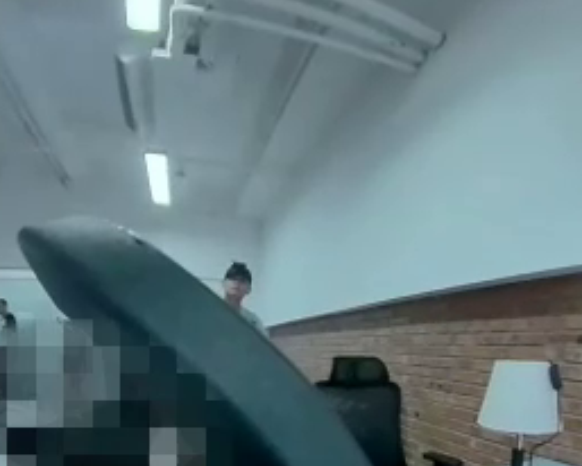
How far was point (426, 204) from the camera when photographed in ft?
5.138

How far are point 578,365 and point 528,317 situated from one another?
25.9 centimetres

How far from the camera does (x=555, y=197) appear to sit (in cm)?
93.3

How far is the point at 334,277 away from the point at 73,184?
3838mm

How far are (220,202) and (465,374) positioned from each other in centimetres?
395.1

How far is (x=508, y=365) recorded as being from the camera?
2.141ft

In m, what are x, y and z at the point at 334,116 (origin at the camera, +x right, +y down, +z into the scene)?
(0.327, -0.941, 2.855)

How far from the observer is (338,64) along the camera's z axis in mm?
2356

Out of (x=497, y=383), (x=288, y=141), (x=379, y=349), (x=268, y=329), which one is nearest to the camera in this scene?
(x=497, y=383)

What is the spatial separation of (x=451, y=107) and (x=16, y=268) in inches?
221.29

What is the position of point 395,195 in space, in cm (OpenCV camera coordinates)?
(54.5, -21.6, 184.1)

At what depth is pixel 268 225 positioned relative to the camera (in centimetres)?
455.4

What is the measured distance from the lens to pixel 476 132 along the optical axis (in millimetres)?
1336

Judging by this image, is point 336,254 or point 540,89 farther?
point 336,254

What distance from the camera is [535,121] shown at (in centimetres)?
106.3

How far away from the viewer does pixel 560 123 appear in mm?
965

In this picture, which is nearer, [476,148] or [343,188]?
[476,148]

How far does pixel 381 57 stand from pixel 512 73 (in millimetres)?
708

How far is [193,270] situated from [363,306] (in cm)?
307.6

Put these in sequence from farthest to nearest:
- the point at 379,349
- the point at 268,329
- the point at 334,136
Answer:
1. the point at 268,329
2. the point at 334,136
3. the point at 379,349

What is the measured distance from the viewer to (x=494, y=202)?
1.179m

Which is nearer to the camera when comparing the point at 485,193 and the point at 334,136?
the point at 485,193

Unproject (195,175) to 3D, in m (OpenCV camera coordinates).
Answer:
(-1.065, -0.677, 4.043)
